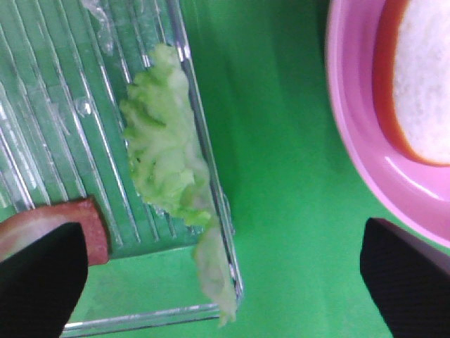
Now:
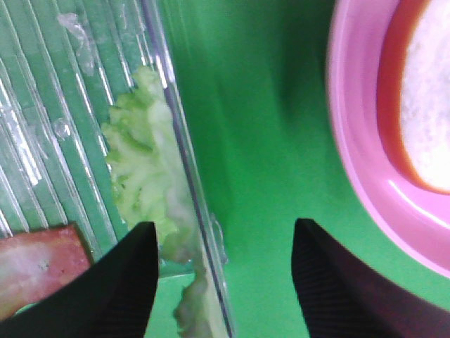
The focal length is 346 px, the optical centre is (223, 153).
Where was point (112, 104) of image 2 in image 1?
[129, 82]
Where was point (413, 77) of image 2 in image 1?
[405, 54]
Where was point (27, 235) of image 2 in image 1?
[49, 208]
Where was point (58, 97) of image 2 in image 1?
[79, 76]
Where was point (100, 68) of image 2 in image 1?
[119, 49]
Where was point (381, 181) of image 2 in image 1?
[377, 156]
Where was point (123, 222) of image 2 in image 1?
[138, 195]
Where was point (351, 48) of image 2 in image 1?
[349, 29]
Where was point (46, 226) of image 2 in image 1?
[66, 199]
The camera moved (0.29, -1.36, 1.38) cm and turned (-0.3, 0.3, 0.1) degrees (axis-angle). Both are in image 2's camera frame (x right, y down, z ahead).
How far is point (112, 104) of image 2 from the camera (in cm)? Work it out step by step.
In image 1: (129, 82)
Lens distortion: small
Without the rotation = (129, 82) rotated by (0.3, -0.3, -0.1) degrees = (127, 80)
Shift in y = 80 - 104 = -24 px
Pixels from centre = 80 - 153 = -73 px
Depth = (focal length · move down - pixels from centre · move ahead) / shift = (346 · (-1.36) - (-73) · 1.38) / (-24) = (-470.56 - (-100.74)) / (-24) = -369.82 / (-24) = 15.4 cm
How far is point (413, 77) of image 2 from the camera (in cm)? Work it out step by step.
In image 1: (405, 54)
Lens distortion: small
Without the rotation = (405, 54) rotated by (0.3, -0.3, -0.1) degrees = (403, 52)
Shift in y = 52 - 77 = -25 px
Pixels from centre = 52 - 153 = -101 px
Depth = (focal length · move down - pixels from centre · move ahead) / shift = (346 · (-1.36) - (-101) · 1.38) / (-25) = (-470.56 - (-139.38)) / (-25) = -331.18 / (-25) = 13.2 cm
